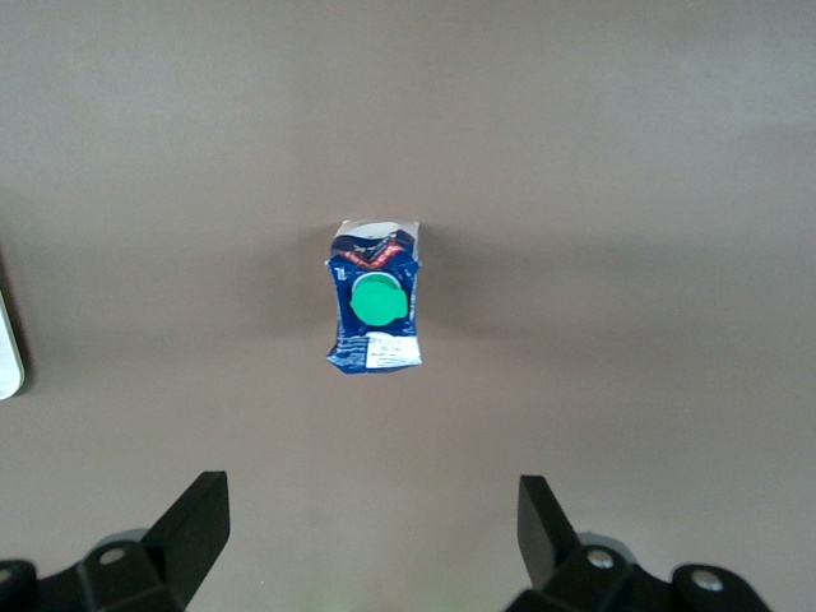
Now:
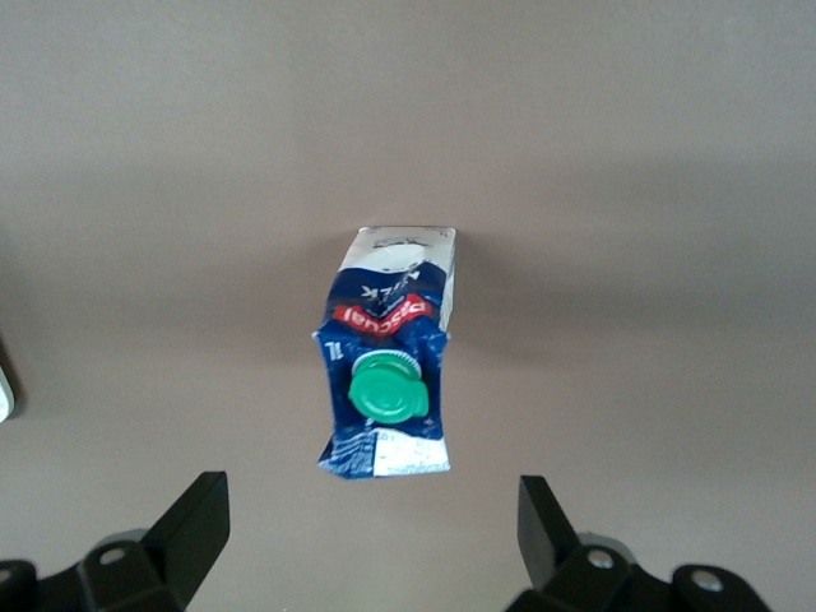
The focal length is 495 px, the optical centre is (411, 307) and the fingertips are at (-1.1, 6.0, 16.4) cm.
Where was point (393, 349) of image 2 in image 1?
[381, 272]
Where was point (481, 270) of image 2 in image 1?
[439, 256]
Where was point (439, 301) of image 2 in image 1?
[411, 249]
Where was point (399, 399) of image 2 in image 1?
[386, 305]
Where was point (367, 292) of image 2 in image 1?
[358, 249]
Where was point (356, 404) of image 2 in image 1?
[355, 311]
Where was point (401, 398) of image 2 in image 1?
[387, 304]
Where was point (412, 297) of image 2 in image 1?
[393, 244]
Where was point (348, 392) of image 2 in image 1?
[350, 302]
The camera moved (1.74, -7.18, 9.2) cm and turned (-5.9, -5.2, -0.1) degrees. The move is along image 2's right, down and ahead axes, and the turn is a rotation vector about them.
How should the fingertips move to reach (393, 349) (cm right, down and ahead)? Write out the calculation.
In image 1: (381, 272)
Lens distortion: small
With the camera's turn undone = (381, 272) rotated by (5.9, 5.2, 0.1) degrees = (426, 220)
Parallax in y = 220 − 349 = -129 px
Pixels from centre = 220 − 307 = -87 px
Depth = (focal length × move down − pixels from centre × move ahead) / parallax = (495 × (-7.18) − (-87) × 9.2) / (-129) = (-3554.1 − (-800.4)) / (-129) = -2753.7 / (-129) = 21.3 cm
Right of the camera = (x − centre x) × depth / focal length = (393 − 411) × 21.3 / 495 = -0.8 cm
Down from the camera = (y − centre y) × depth / focal length = (349 − 307) × 21.3 / 495 = 1.8 cm
From the fingertips = (right, down, depth) − fingertips = (-0.8, 1.8, 21.3) − (-1.1, 6.0, 16.4) = (0.3, -4.2, 4.9) cm
Would closing now pinch that exact spot? no
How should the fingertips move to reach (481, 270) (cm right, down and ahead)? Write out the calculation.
In image 1: (439, 256)
Lens distortion: small
With the camera's turn undone = (439, 256) rotated by (5.9, 5.2, 0.1) degrees = (485, 203)
Parallax in y = 203 − 270 = -67 px
Pixels from centre = 203 − 307 = -104 px
Depth = (focal length × move down − pixels from centre × move ahead) / parallax = (495 × (-7.18) − (-104) × 9.2) / (-67) = (-3554.1 − (-956.8)) / (-67) = -2597.3 / (-67) = 38.8 cm
Right of the camera = (x − centre x) × depth / focal length = (481 − 411) × 38.8 / 495 = 5.5 cm
Down from the camera = (y − centre y) × depth / focal length = (270 − 307) × 38.8 / 495 = -2.9 cm
From the fingertips = (right, down, depth) − fingertips = (5.5, -2.9, 38.8) − (-1.1, 6.0, 16.4) = (6.6, -8.9, 22.4) cm
Would closing now pinch that exact spot? no
